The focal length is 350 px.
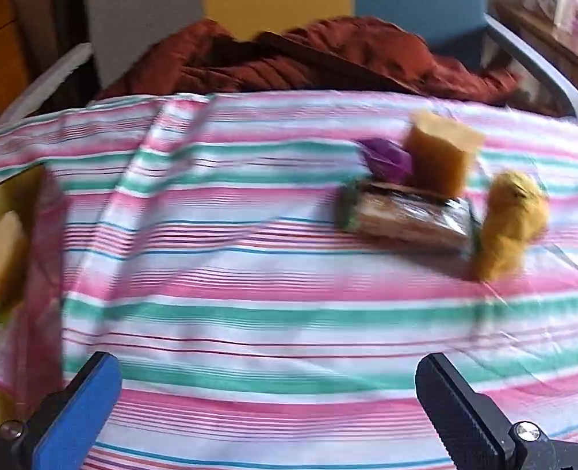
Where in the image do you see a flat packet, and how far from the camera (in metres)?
(414, 211), 0.256 metres

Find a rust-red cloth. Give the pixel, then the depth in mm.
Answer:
[328, 61], 478 mm

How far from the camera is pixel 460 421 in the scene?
0.251 feet

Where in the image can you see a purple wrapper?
(385, 159)

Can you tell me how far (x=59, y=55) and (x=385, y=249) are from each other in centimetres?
124.3

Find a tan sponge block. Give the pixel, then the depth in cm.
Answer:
(443,159), 26.7 cm

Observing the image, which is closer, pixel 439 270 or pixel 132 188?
pixel 439 270

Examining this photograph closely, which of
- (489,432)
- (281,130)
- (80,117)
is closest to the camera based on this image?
(489,432)

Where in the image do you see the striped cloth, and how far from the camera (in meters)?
[270,309], 0.229 meters

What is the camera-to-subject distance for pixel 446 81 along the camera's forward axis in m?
0.476

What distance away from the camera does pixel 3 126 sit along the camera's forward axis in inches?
19.58

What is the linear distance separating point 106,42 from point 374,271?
103.7 centimetres

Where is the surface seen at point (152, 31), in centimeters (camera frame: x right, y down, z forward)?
(-37.1, -57.8, 82.4)

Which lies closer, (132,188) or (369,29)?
(132,188)

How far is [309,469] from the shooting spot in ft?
0.528

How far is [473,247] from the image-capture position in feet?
0.814

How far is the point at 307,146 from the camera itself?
34.3 cm

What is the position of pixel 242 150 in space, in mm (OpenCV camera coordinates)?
(-45, -84, 342)

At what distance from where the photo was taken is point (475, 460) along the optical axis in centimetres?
6.6

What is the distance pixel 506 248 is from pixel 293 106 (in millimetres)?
280

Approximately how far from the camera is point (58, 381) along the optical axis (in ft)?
0.614

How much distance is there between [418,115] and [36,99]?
841 millimetres
